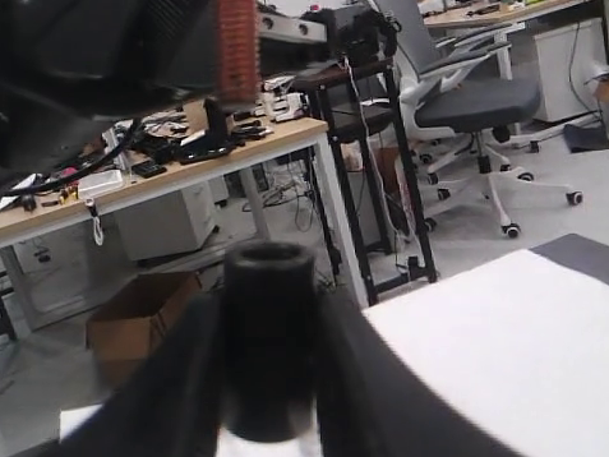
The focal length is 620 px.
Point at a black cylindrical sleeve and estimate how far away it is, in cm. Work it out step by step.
Position in the image: (268, 328)
Edge pixels: (269, 241), (269, 443)
Apparent size = 443 - 241 = 202 px
Real size ≈ 3.5 cm
Distance from the camera = focal length × real size / apparent size = 620 × 3.5 / 202 = 10.7 cm
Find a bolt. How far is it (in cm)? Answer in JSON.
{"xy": [236, 29], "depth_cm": 13.6}
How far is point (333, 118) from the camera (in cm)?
209.9
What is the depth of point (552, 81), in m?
3.467
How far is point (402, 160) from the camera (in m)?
2.365
